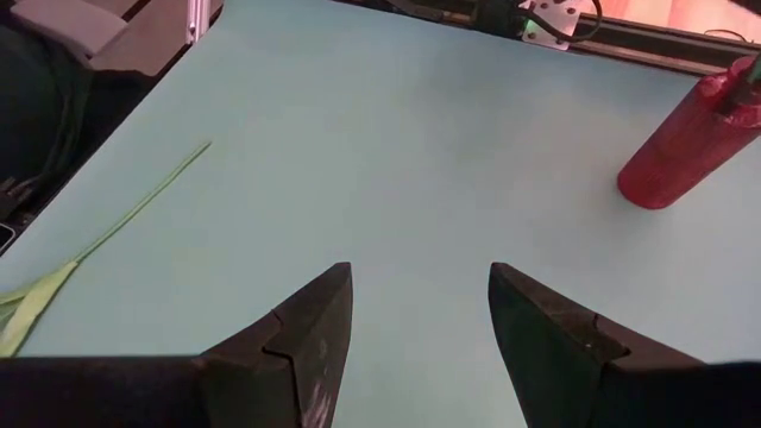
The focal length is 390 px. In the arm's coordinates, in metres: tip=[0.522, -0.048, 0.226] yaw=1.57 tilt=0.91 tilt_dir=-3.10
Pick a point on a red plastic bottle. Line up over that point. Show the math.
Red plastic bottle: pixel (711, 125)
Spot straight below the gripper: (414, 387)
Offset right in the picture ≈ 0.203 m
Offset up in the picture ≈ 0.146 m
Picture right, in the arm's axes = (cos(yaw), sin(yaw)) = (cos(1.57), sin(1.57)) = (0.001, 1.000)
Picture up, in the arm's axes = (-sin(yaw), cos(yaw)) = (-1.000, 0.001)
Move = offset right * picture right + offset up * picture up = 0.203 * (0.001, 1.000) + 0.146 * (-1.000, 0.001) = (-0.146, 0.203) m
New position = tip + move = (0.522, -0.048) + (-0.146, 0.203) = (0.376, 0.155) m
Distance to move = sqrt((-0.146)^2 + 0.203^2) = 0.250 m
Lined up before moving (within 0.02 m)? 0.250 >= 0.02, so no
